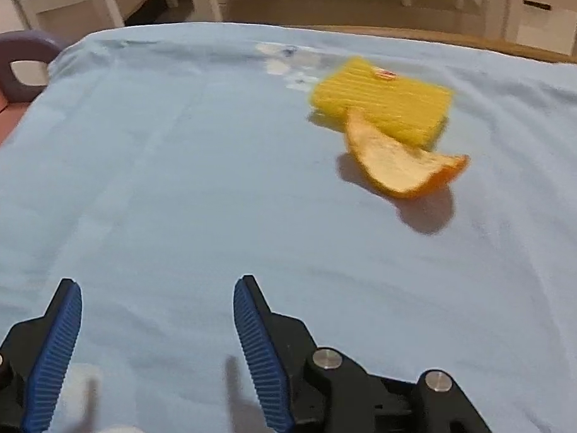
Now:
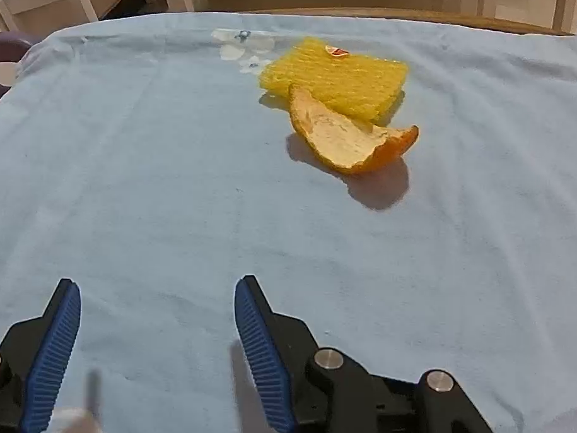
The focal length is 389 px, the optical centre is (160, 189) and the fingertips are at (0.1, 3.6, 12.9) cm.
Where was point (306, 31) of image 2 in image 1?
[351, 50]
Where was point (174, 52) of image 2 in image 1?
[218, 63]
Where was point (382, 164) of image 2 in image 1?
[432, 190]
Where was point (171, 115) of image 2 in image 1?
[218, 128]
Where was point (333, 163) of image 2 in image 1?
[385, 187]
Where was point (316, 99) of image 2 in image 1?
[368, 121]
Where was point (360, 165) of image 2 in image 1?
[412, 190]
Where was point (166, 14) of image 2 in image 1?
[208, 23]
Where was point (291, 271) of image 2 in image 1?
[343, 291]
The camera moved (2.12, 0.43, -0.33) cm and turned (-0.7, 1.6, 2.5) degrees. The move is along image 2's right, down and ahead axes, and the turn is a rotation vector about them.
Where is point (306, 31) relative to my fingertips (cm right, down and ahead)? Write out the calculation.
Same point in image 1: (351, 50)
Lens distortion: too large to triangulate
Depth by eye ≈ 25.2 cm
Right of the camera ≈ 10.6 cm
Down from the camera ≈ -11.5 cm
From the fingertips = (right, down, depth) − fingertips = (10.6, -11.5, 25.2) − (0.1, 3.6, 12.9) = (10.5, -15.1, 12.3) cm
Is that point where the fingertips would close? no
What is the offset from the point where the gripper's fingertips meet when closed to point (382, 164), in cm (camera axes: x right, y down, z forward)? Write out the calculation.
Same point in image 1: (432, 190)
Lens distortion: too large to triangulate
Depth by eye ≈ 15.3 cm
Right of the camera ≈ 9.9 cm
Down from the camera ≈ -1.1 cm
From the fingertips = (right, down, depth) − fingertips = (9.9, -1.1, 15.3) − (0.1, 3.6, 12.9) = (9.8, -4.7, 2.4) cm
Is that point where the fingertips would close? no
